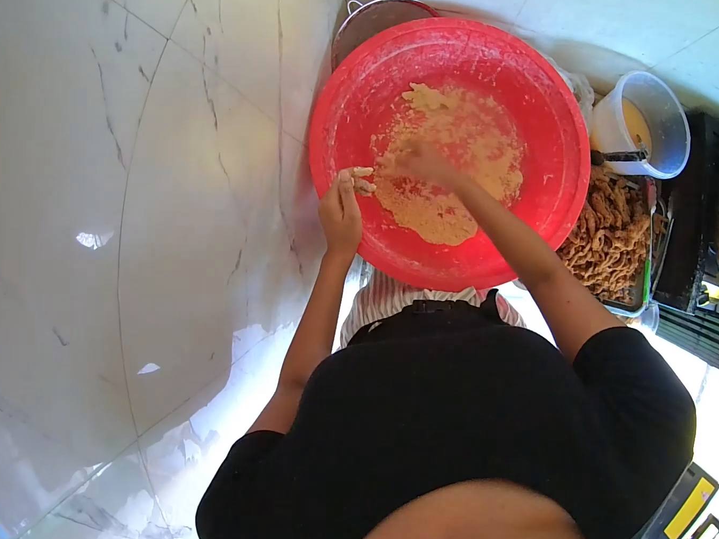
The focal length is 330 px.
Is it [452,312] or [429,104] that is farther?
[429,104]

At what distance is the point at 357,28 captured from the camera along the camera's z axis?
458 millimetres

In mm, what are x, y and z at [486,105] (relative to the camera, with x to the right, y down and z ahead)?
(247, -324, 554)

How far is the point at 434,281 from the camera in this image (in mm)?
479

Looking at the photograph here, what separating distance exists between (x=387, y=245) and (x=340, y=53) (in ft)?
1.132

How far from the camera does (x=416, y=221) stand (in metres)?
0.606

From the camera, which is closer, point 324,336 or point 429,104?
point 324,336

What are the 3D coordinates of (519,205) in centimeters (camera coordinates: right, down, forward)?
(30.2, -11.9, 55.9)

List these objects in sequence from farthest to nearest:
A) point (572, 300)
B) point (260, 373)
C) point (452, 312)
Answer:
point (260, 373) → point (452, 312) → point (572, 300)

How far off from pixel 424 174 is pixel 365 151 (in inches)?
6.50

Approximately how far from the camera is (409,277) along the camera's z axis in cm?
48.8

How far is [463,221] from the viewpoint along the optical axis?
1.987 feet

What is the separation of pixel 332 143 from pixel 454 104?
0.879 ft

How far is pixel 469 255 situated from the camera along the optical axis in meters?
0.549

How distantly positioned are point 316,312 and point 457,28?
496 mm

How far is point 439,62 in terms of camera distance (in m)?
0.501

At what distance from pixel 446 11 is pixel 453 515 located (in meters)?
0.656

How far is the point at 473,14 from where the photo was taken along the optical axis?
0.415 meters

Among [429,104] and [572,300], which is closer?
[572,300]

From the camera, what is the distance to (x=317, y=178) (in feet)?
1.540

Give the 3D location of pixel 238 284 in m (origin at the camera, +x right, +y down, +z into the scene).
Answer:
(-0.143, 0.019, 0.371)

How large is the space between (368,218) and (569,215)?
1.110ft

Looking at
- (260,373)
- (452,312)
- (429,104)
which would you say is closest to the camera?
(452,312)
